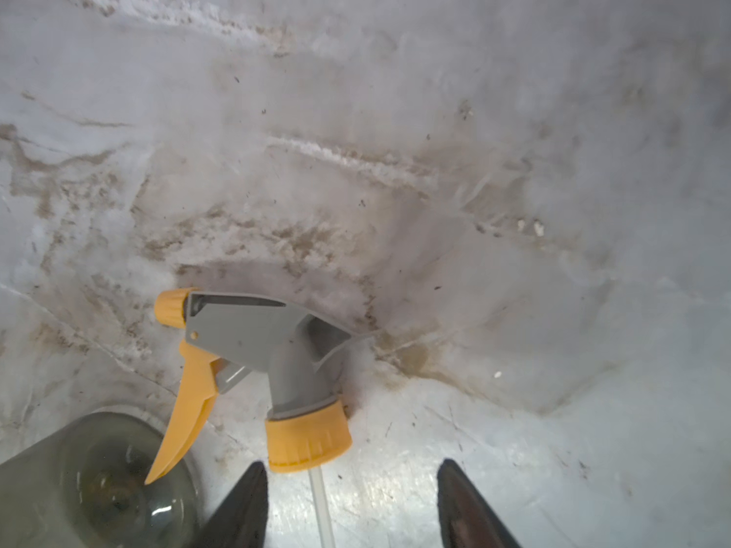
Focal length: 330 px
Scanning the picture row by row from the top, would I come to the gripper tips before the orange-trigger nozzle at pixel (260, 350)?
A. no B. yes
A. no
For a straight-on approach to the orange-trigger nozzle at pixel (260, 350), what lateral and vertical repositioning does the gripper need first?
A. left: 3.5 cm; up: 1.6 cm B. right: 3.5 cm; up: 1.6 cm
A. left: 3.5 cm; up: 1.6 cm
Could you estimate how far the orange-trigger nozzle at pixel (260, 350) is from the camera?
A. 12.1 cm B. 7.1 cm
A. 12.1 cm
